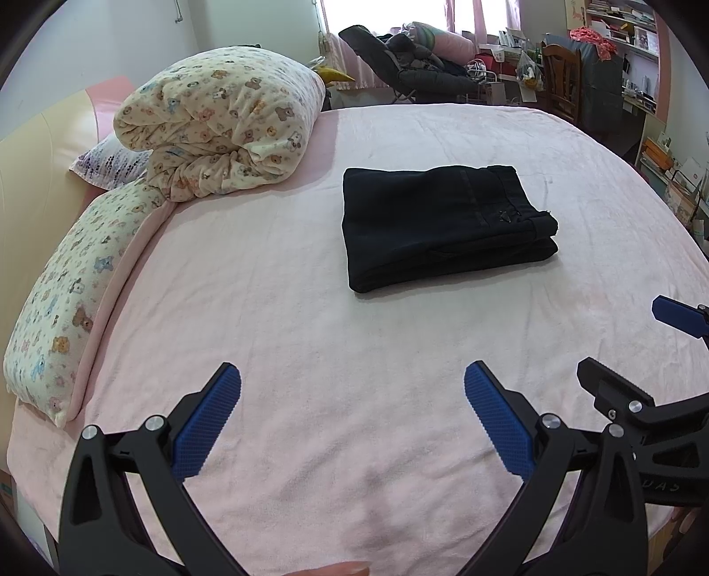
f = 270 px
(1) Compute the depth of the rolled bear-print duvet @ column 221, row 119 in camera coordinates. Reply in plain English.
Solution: It's 443 mm away.
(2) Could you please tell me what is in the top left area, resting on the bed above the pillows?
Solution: It is a rolled-up duvet with a bear print.
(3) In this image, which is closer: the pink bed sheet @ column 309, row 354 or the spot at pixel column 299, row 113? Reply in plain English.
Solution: That would be the pink bed sheet @ column 309, row 354.
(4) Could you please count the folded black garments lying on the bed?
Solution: There is one folded black garment on the bed.
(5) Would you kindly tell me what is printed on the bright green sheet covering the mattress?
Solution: The sheet is actually pale pink and looks plain.
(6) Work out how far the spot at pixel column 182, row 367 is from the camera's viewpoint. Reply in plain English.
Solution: 291 mm.
